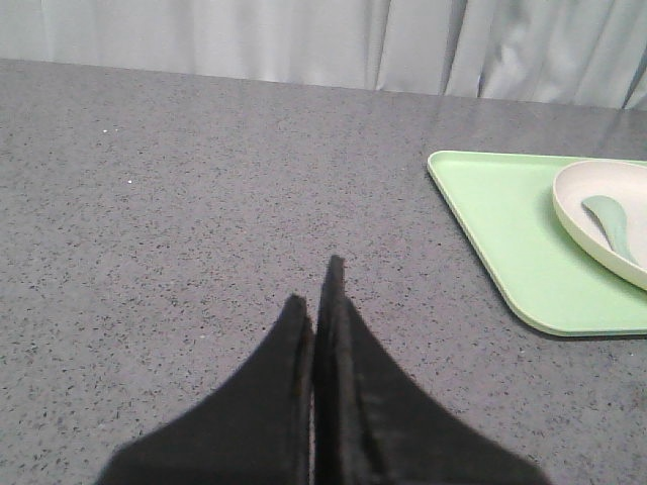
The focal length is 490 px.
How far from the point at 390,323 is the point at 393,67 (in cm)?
47.8

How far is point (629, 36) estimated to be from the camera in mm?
748

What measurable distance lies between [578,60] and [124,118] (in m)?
0.657

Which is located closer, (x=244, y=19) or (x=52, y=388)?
(x=52, y=388)

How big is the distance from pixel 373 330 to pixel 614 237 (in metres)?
0.271

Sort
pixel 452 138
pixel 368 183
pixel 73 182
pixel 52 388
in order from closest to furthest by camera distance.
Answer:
pixel 52 388 → pixel 73 182 → pixel 368 183 → pixel 452 138

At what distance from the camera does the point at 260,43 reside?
0.687m

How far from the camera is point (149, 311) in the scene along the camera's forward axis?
0.341m

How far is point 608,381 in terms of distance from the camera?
13.57 inches

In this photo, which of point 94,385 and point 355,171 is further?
point 355,171

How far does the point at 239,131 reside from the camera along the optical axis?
573 millimetres

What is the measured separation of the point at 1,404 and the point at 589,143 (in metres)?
0.705

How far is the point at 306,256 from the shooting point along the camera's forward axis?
1.344 feet

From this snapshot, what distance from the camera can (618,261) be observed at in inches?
16.33

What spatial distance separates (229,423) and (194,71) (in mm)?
693

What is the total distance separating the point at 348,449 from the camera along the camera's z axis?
7.1 centimetres

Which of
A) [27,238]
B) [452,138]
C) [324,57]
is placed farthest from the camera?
[324,57]

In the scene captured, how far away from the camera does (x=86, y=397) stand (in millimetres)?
285

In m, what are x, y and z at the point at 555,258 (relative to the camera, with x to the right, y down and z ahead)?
(0.207, 0.034, 0.448)

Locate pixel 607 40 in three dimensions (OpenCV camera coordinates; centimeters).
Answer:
(42.3, -26.8, 74.9)

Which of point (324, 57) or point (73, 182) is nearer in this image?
point (73, 182)

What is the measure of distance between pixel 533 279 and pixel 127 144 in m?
0.411

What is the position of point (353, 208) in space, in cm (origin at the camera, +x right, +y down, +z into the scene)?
(2.8, -1.1, 47.5)
